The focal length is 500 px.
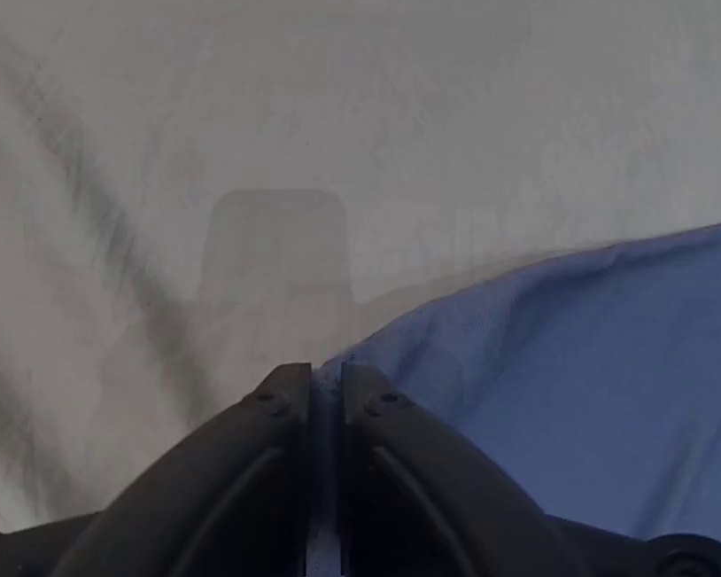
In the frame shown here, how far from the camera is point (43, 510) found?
153 mm

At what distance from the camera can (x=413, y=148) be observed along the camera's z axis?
0.692 feet

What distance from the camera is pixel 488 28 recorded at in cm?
23.5

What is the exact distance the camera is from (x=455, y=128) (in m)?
0.217

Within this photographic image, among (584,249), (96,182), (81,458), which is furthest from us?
(584,249)

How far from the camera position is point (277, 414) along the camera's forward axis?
95mm

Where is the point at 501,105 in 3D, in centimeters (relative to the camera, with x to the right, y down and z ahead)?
(6.9, -8.5, 22.5)

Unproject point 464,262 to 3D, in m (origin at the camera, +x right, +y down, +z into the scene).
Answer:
(0.042, -0.010, 0.203)

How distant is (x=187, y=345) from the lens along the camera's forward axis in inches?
6.99

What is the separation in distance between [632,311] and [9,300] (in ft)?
0.830

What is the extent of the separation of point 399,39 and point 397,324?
0.456ft

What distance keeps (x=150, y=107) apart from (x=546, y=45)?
0.207 meters

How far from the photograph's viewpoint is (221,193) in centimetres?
19.2

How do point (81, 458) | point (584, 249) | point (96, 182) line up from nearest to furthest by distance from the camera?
1. point (81, 458)
2. point (96, 182)
3. point (584, 249)

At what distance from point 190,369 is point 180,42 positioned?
14.7cm

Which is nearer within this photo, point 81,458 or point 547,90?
point 81,458

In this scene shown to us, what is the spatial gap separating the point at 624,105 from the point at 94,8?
0.946ft

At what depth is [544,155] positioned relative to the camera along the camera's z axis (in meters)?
0.222

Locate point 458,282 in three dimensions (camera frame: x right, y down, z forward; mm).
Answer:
(39, -2, 201)

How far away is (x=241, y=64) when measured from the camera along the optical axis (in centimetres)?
20.7

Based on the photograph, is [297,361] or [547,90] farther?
[547,90]

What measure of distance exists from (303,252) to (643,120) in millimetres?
198

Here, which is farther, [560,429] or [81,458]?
[560,429]
